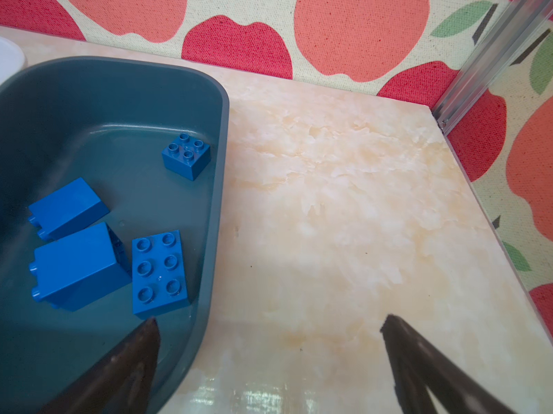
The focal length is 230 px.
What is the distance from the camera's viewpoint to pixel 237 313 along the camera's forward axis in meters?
0.17

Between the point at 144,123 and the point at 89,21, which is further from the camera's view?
the point at 89,21

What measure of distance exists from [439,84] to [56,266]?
0.53 m

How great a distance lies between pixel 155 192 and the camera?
0.21 meters

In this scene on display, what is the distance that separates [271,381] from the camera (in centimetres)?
15.4

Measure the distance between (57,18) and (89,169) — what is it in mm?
316

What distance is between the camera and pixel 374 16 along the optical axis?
12.65 inches

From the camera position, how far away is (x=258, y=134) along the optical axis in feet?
0.90

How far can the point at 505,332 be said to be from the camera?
0.644 ft

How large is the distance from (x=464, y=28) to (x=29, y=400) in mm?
560

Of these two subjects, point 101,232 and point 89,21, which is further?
point 89,21

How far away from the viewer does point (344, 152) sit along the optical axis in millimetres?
281

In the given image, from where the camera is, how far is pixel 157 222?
193 mm

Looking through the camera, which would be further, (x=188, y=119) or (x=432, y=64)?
(x=432, y=64)

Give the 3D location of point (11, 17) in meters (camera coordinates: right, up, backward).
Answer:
(-0.406, 0.272, -0.336)

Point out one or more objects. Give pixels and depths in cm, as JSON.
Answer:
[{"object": "dark bin", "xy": [98, 97], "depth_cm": 21.5}]

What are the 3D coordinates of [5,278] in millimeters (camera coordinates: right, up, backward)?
(-184, -45, -155)

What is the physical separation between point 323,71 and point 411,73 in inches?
5.59
